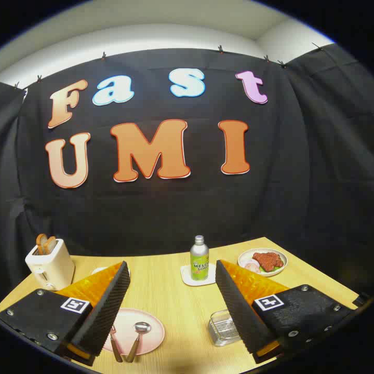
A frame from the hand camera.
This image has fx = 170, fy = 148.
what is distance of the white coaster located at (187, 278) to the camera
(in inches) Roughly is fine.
20 in or so.

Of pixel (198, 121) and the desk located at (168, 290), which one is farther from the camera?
I think pixel (198, 121).

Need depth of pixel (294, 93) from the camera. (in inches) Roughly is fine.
It's about 32 in away.

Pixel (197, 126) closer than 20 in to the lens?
No

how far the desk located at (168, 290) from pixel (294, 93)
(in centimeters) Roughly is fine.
It's about 142 cm.

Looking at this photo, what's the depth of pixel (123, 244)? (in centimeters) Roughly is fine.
Roughly 78 cm.

